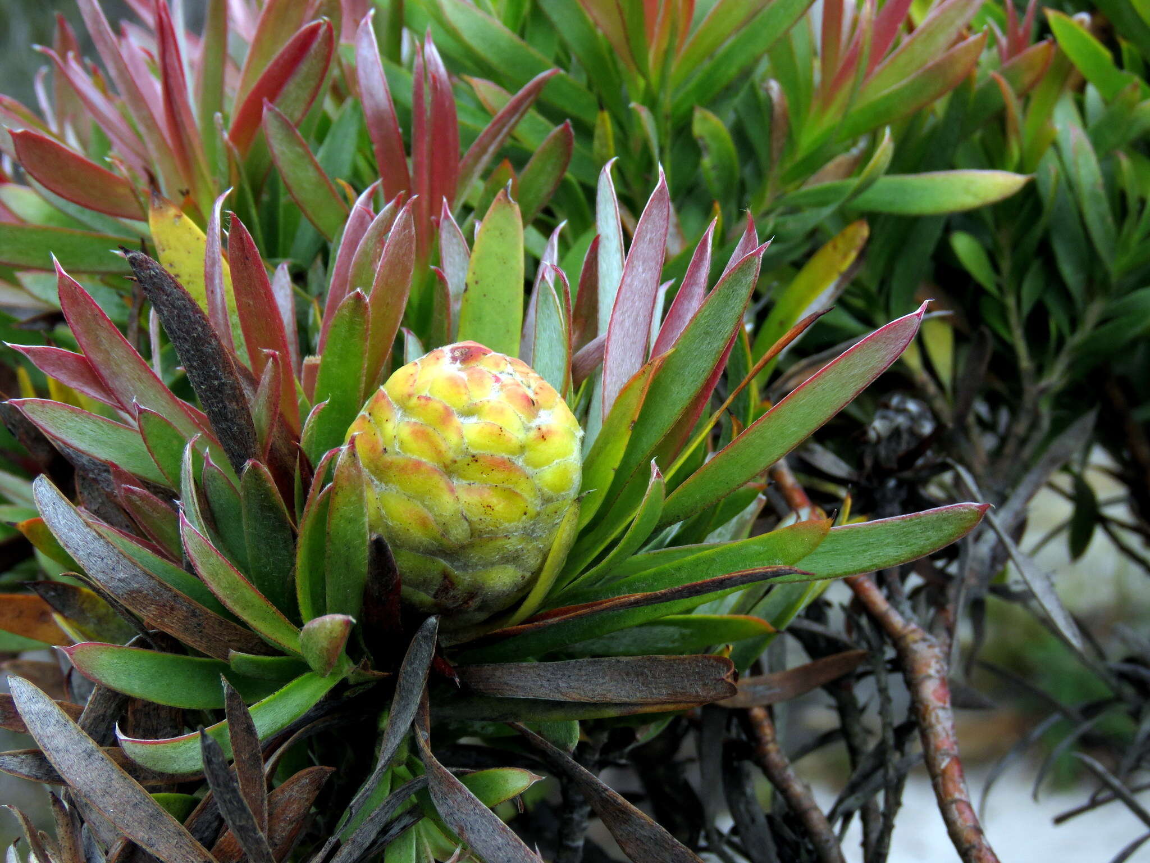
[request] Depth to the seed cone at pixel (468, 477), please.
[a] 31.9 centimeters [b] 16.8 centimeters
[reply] b
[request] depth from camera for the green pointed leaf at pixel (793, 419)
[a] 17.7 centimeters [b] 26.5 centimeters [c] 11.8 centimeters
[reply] a
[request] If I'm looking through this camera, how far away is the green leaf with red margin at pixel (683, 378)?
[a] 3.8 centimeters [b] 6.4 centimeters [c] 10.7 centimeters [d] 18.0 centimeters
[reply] d
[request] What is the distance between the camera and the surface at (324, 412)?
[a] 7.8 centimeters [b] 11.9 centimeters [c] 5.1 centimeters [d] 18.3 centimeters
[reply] d
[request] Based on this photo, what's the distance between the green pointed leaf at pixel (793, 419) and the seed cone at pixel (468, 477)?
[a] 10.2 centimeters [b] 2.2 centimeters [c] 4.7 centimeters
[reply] c
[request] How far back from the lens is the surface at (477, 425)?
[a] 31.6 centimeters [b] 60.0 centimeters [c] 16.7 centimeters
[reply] c
